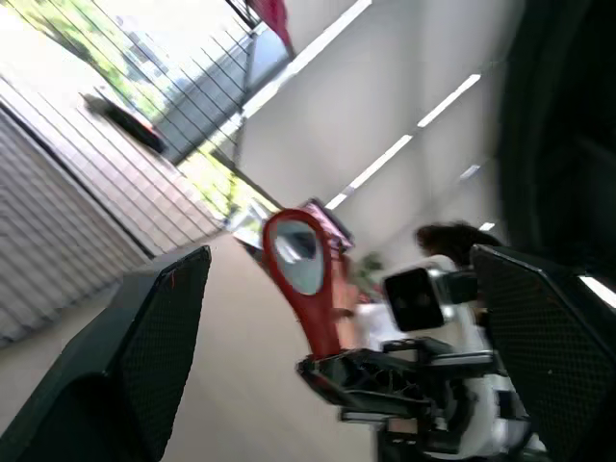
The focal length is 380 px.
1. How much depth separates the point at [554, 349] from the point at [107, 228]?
About 235 millimetres
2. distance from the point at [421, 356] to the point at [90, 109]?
About 530 millimetres
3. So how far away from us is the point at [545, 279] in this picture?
About 73 millimetres
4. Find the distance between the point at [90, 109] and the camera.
About 514 millimetres
